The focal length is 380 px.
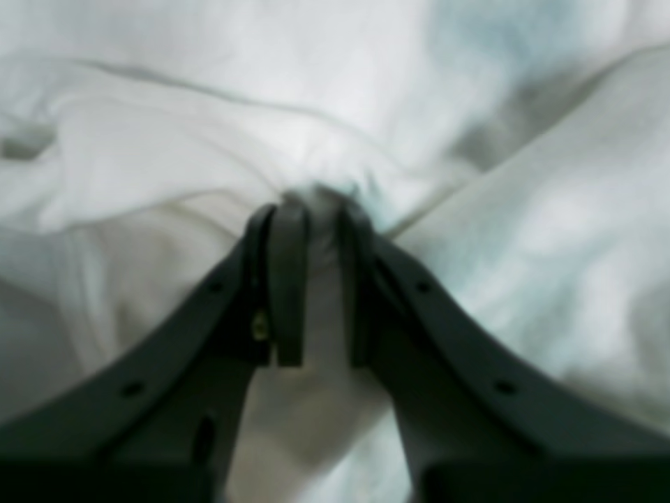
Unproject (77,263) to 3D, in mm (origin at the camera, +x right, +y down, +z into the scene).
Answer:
(-87, 4, 126)

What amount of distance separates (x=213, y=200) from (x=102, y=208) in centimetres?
3.7

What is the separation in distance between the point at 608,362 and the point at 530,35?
0.097m

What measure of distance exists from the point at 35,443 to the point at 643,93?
0.153 metres

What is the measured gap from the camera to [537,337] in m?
0.115

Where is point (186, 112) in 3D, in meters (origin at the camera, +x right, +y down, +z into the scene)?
(-0.049, -0.045, 0.124)

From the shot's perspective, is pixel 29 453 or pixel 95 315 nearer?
pixel 29 453

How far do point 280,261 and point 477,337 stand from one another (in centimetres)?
4.5

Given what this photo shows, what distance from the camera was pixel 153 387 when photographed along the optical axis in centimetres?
5.7

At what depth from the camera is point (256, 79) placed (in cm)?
12.0

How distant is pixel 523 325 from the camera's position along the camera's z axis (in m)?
0.115

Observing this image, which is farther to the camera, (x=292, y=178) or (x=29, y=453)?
(x=292, y=178)

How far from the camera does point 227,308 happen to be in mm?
78

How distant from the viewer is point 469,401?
0.190 feet

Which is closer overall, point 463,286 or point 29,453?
point 29,453

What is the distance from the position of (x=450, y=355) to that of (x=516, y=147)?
0.080 metres

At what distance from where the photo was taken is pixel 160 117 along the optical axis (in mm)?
124

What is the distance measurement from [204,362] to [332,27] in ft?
0.339

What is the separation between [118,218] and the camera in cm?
12.4

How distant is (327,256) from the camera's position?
0.118 metres

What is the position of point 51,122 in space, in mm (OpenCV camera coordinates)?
(-97, -44, 126)
